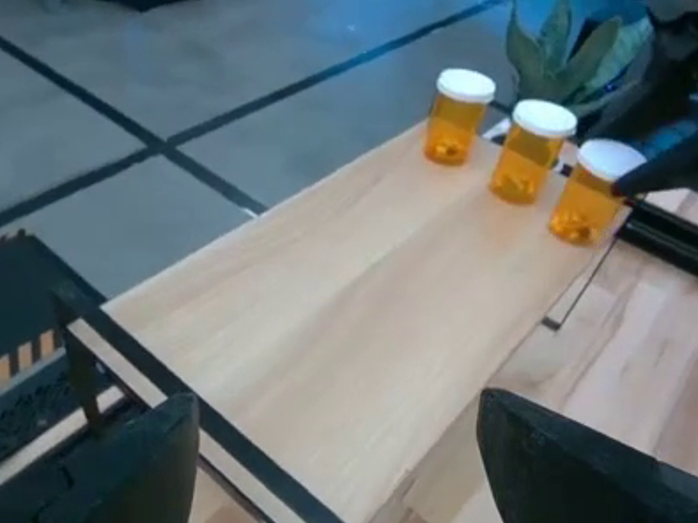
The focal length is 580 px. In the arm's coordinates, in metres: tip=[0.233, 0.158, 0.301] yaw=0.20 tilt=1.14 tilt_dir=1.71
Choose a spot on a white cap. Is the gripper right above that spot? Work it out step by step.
White cap: at (612, 156)
Going straight down, the gripper lands: below the image
Offset right in the image ≈ 0.226 m
Offset up in the image ≈ 0.292 m
Image right, in the arm's axes = (cos(yaw), sin(yaw)) = (cos(0.20), sin(0.20)) = (0.980, 0.199)
Image up, in the arm's axes = (-sin(yaw), cos(yaw)) = (-0.199, 0.980)
Move = offset right × image right + offset up × image up = 0.226 × (0.980, 0.199) + 0.292 × (-0.199, 0.980) = (0.163, 0.331) m
New position = tip + move = (0.233, 0.158) + (0.163, 0.331) = (0.396, 0.489) m
Distance to move = √(0.163² + 0.331²) = 0.369 m
Lined up (within 0.02 m)? 0.369 ≥ 0.02, so no
